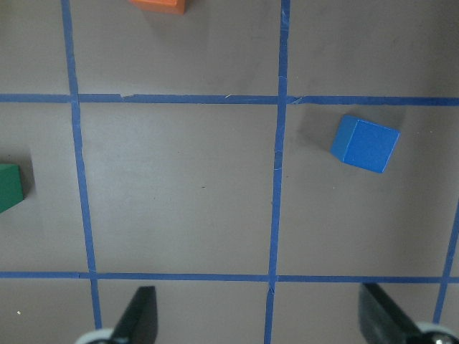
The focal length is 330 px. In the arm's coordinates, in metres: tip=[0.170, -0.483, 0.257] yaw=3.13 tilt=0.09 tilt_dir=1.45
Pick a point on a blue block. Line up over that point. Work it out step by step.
Blue block: at (363, 143)
Going straight down, the gripper lands at: (242, 176)
Offset right in the image ≈ 0.127 m
Offset up in the image ≈ 0.044 m
Image right, in the arm's axes = (cos(yaw), sin(yaw)) = (cos(3.13), sin(3.13)) = (-1.000, 0.012)
Image up, in the arm's axes = (-sin(yaw), cos(yaw)) = (-0.012, -1.000)
Move = offset right * image right + offset up * image up = 0.127 * (-1.000, 0.012) + 0.044 * (-0.012, -1.000) = (-0.128, -0.042) m
New position = tip + move = (0.170, -0.483) + (-0.128, -0.042) = (0.042, -0.525) m
Distance to move = sqrt((-0.128)^2 + (-0.042)^2) = 0.135 m
Lined up before the move (within 0.02 m)? 0.135 >= 0.02, so no
